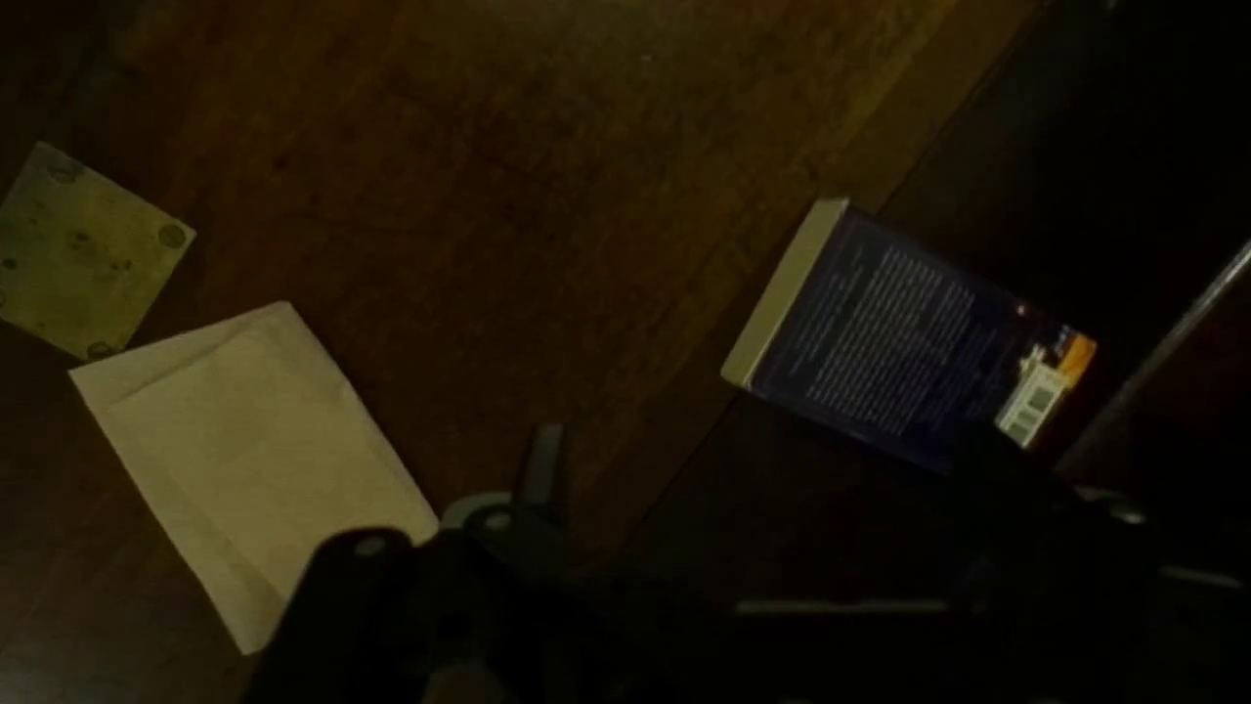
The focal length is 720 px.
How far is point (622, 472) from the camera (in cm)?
39.4
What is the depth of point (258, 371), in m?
0.332
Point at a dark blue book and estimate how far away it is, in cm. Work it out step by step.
Location: (889, 332)
Edge pixels: (858, 440), (955, 266)
Size in pixels = sqrt((955 - 858)**2 + (440 - 266)**2) = 199 px
Actual size ~ 10.0 cm
Depth = focal length * actual size / size in pixels = 720 * 10.0 / 199 = 36.2 cm
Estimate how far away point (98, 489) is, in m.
0.333
